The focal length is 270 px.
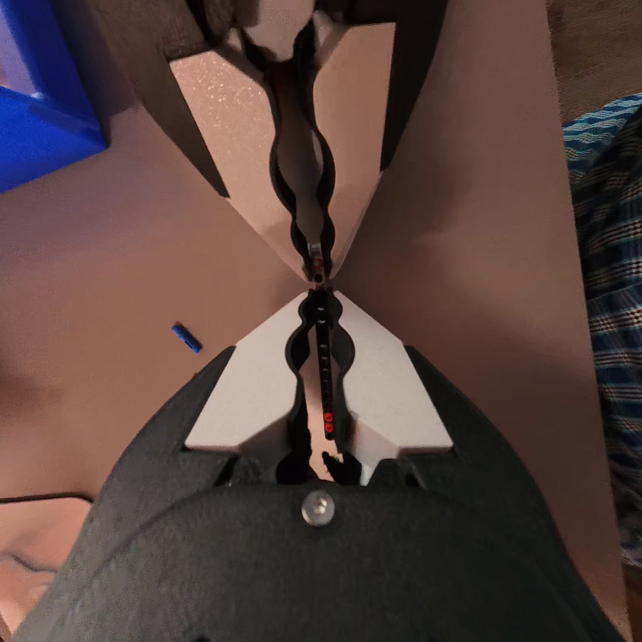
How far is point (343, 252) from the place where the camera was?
5.40 inches

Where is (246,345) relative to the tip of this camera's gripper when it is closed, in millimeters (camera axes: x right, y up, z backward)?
(-26, -24, 57)

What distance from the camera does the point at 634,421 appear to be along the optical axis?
149 mm

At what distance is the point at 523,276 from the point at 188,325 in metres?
0.210

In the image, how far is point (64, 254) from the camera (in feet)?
0.602

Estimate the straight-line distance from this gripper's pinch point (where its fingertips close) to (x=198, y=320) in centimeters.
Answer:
9.0

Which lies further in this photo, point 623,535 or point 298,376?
point 623,535

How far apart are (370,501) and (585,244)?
0.202m

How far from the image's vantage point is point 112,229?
0.176 meters

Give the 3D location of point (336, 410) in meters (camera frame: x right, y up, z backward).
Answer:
(0.004, -0.025, -0.075)

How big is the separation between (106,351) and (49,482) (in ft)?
0.466

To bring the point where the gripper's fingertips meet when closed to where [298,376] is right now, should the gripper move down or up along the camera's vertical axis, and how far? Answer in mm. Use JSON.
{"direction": "down", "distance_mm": 32}

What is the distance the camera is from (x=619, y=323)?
139mm

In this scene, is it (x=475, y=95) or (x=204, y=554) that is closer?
(x=204, y=554)

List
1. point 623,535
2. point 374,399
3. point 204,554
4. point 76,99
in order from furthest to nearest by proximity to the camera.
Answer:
1. point 623,535
2. point 76,99
3. point 374,399
4. point 204,554

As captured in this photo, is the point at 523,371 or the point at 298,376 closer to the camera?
the point at 298,376

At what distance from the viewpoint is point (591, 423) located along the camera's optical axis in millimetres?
164

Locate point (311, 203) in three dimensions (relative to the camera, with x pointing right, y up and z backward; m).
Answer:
(-0.006, 0.069, -0.158)

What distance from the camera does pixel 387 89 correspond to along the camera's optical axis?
0.085m

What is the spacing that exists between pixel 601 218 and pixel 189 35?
212mm

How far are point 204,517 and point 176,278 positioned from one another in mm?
163

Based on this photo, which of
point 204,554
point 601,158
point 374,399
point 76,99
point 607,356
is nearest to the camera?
point 204,554

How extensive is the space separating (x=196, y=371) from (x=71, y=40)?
8.13 inches

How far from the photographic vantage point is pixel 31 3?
0.385ft

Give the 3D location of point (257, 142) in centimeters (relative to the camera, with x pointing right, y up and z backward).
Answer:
(-2.2, 6.1, -9.1)

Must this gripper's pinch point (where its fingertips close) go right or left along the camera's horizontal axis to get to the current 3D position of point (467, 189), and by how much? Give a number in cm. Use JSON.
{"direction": "right", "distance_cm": 8.0}

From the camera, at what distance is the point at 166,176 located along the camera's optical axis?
0.540ft
